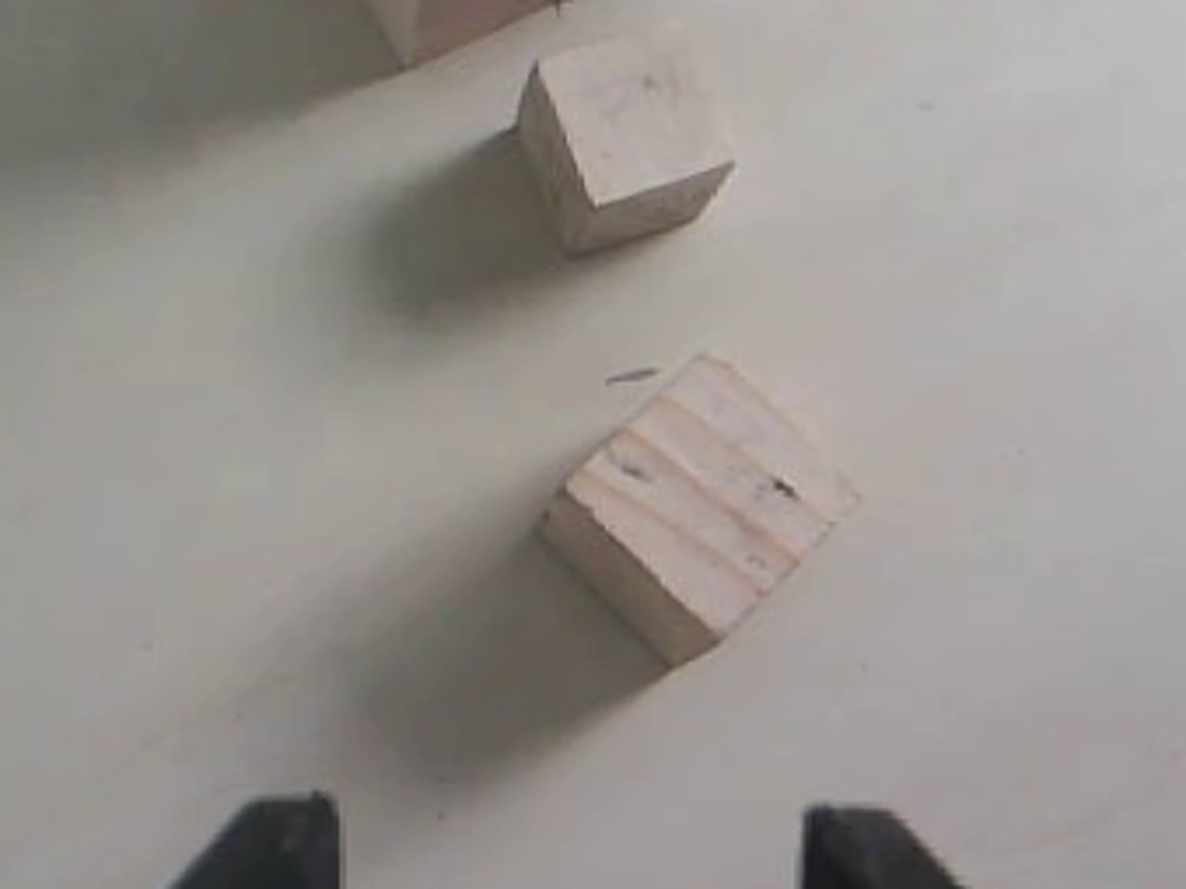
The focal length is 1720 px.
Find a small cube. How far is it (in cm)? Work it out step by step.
Position in the image: (704, 498)
Opposite edges: (606, 600), (785, 422)
Size in the image = sqrt((785 - 606)^2 + (600 - 422)^2) = 252 px
Physical size: about 6.1 cm
Distance from the camera = focal length * physical size / size in the image = 1720 * 6.1 / 252 = 41.6 cm
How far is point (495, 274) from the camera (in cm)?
43.9
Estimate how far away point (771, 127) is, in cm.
46.2
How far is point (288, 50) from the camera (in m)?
0.445
